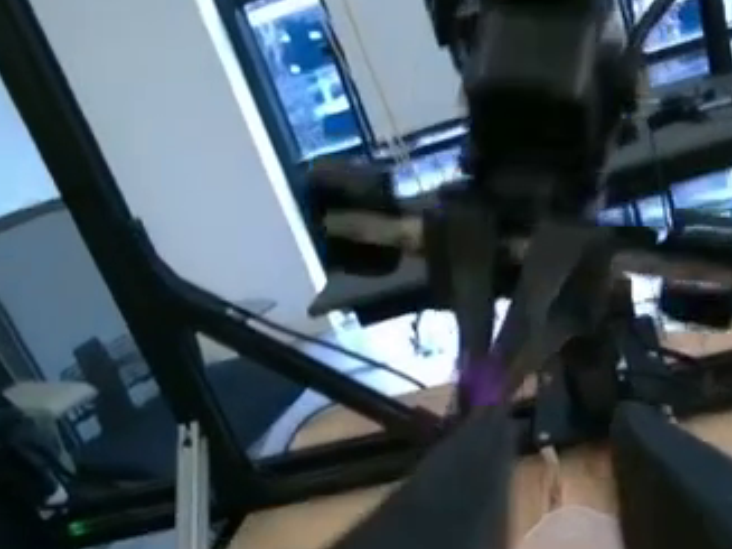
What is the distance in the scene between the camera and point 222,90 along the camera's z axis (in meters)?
3.547

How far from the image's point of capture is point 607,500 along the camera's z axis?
1.725ft

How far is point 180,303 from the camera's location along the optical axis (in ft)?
2.201

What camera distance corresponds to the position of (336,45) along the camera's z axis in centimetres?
304.3

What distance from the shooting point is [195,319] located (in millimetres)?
673

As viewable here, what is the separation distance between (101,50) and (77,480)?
2.971m

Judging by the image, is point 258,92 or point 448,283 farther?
point 258,92

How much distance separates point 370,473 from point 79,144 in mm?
372

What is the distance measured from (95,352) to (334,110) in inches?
75.47

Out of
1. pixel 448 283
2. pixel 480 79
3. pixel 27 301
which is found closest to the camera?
pixel 480 79

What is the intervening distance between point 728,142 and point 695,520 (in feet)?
3.099

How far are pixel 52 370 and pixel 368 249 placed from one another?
1.849 metres

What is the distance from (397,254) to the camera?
1.104ft

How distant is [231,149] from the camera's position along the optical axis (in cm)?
359.3

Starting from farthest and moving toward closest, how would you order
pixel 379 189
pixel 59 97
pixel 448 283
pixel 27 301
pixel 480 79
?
pixel 27 301 → pixel 59 97 → pixel 379 189 → pixel 448 283 → pixel 480 79

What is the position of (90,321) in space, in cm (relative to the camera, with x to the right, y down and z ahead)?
(-70.3, 12.6, 205.7)

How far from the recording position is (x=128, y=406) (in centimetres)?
209.3

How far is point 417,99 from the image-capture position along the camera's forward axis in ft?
9.935

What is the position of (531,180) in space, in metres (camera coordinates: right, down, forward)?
(0.067, -0.038, 0.287)

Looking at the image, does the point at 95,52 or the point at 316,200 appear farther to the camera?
the point at 95,52

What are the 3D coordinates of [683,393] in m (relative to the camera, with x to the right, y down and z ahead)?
(0.275, 0.103, 0.591)

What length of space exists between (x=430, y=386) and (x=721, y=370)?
0.336 meters

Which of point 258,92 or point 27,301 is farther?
point 258,92
